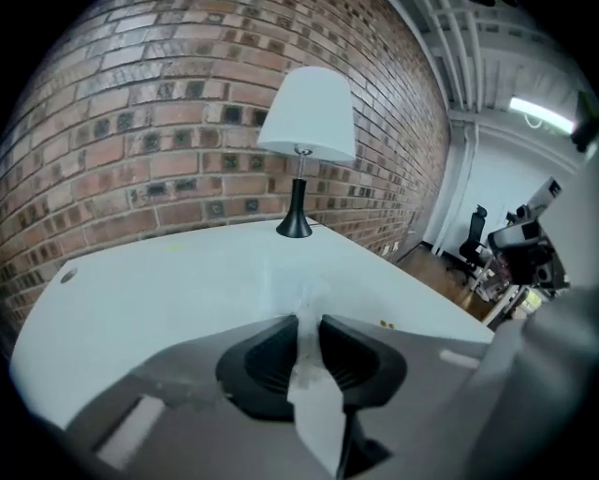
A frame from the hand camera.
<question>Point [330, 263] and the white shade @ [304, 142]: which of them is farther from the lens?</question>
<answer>It's point [330, 263].</answer>
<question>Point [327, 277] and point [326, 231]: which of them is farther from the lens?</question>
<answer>It's point [326, 231].</answer>
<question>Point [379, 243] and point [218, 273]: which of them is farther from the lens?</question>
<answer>It's point [379, 243].</answer>
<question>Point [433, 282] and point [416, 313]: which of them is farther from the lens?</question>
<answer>It's point [433, 282].</answer>
